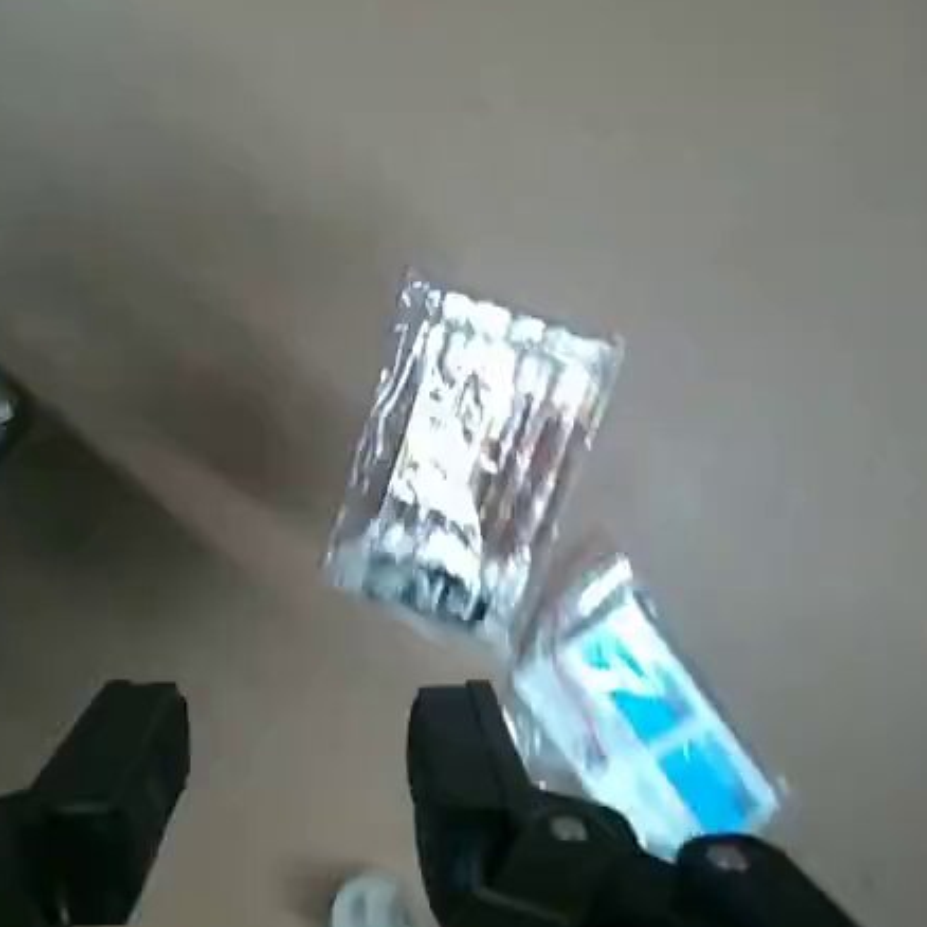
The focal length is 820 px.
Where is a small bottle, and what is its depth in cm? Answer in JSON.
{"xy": [373, 909], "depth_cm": 29.5}
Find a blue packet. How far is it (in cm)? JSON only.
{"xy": [642, 716], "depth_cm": 28.7}
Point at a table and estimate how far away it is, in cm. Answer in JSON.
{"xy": [767, 197], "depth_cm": 25.5}
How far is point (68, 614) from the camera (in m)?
0.282
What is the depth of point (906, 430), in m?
0.269
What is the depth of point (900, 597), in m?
0.280
